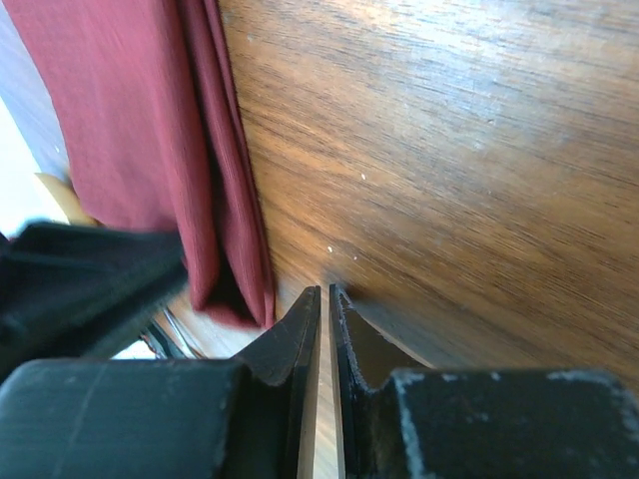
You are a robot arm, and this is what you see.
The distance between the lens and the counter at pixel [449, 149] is 8.8 cm.
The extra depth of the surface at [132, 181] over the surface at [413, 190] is 13.7 cm.
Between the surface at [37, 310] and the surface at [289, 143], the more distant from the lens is the surface at [37, 310].
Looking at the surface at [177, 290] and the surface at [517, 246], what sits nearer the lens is the surface at [517, 246].
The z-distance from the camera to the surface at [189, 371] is 3.5 cm.
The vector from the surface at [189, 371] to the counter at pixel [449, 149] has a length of 7.4 cm.
